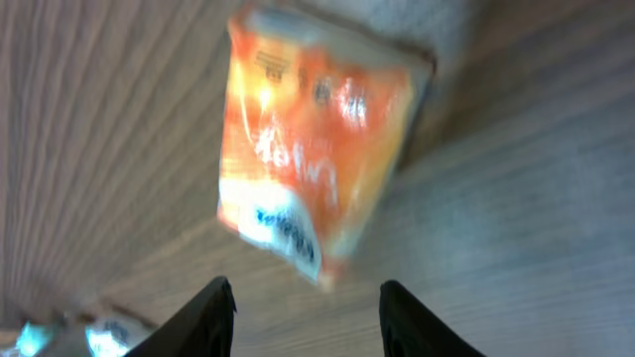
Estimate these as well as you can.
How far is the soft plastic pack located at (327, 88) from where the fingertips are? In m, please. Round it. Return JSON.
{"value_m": 0.06}
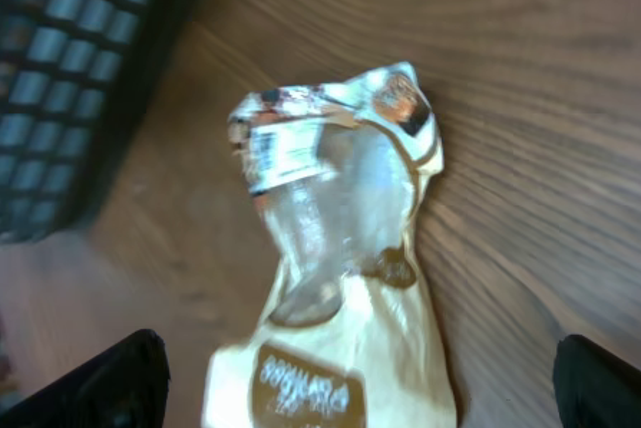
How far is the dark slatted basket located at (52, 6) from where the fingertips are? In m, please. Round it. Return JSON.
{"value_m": 0.39}
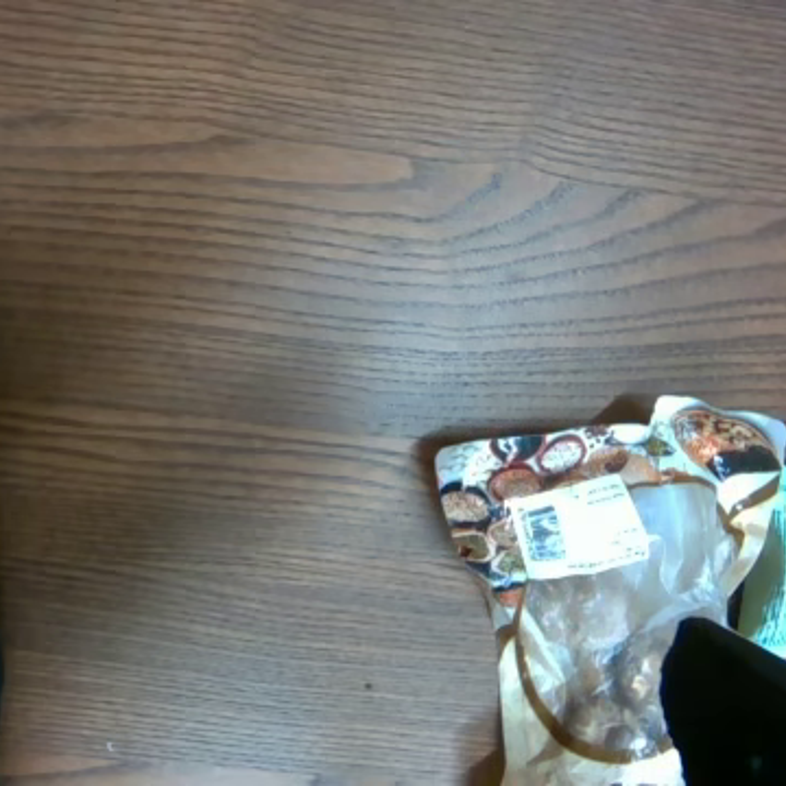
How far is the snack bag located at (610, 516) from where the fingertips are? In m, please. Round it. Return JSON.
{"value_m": 0.22}
